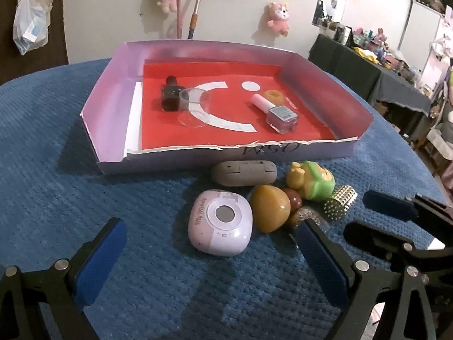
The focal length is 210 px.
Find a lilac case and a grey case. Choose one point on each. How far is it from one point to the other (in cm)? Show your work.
Lilac case: at (221, 228), depth ≈ 13.4 cm
Grey case: at (245, 173), depth ≈ 15.2 cm
Difference across the image ≈ 4.0 cm
Depth difference = 15.2 − 13.4 = 1.8 cm
Distance = √(difference across the image² + depth difference²) = √(4.0² + 1.8²) = 4.4 cm
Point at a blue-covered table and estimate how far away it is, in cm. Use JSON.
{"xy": [43, 154], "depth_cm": 18.4}
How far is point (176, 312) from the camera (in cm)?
11.0
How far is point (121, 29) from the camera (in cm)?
105.7
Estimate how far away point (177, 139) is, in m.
0.224
